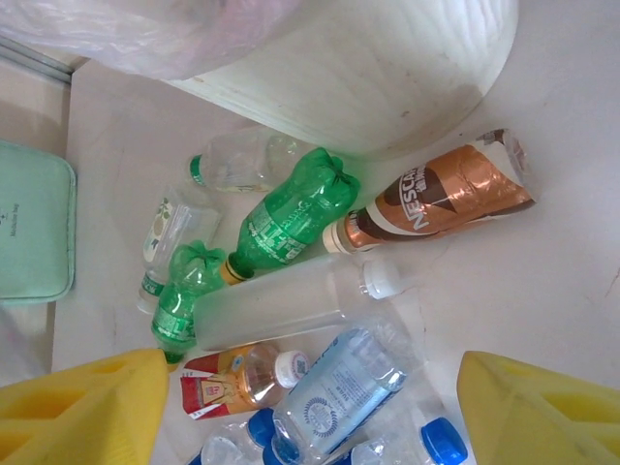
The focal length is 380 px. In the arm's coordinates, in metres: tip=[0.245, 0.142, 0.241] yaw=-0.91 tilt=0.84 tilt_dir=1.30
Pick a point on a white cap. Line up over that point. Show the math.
White cap: pixel (384, 281)
Where the gripper would land: (485, 323)
Gap right in the picture ≈ -0.062 m
Gap up in the picture ≈ 0.031 m
Picture right, in the arm's axes = (cos(yaw), sin(yaw)) = (cos(-0.91), sin(-0.91)) = (0.614, -0.790)
Picture up, in the arm's axes = (-sin(yaw), cos(yaw)) = (0.790, 0.614)
Move = gap right × picture right + gap up × picture up = -0.062 × (0.614, -0.790) + 0.031 × (0.790, 0.614) = (-0.014, 0.068) m
Target = tip + move = (0.245, 0.142) + (-0.014, 0.068) = (0.231, 0.210) m
Length of the move = √((-0.014)² + 0.068²) = 0.069 m
Lined up already (within 0.02 m)? 0.069 ≥ 0.02, so no
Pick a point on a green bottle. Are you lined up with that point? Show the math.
Green bottle: pixel (195, 265)
Where the gripper would land: (485, 323)
Gap right in the picture ≈ -0.262 m
Gap up in the picture ≈ 0.051 m
Picture right, in the arm's axes = (cos(yaw), sin(yaw)) = (cos(-0.91), sin(-0.91)) = (0.614, -0.790)
Picture up, in the arm's axes = (-sin(yaw), cos(yaw)) = (0.790, 0.614)
Move = gap right × picture right + gap up × picture up = -0.262 × (0.614, -0.790) + 0.051 × (0.790, 0.614) = (-0.121, 0.238) m
Target = tip + move = (0.245, 0.142) + (-0.121, 0.238) = (0.124, 0.380) m
Length of the move = √((-0.121)² + 0.238²) = 0.267 m
Lined up (within 0.02 m)? 0.267 ≥ 0.02, so no
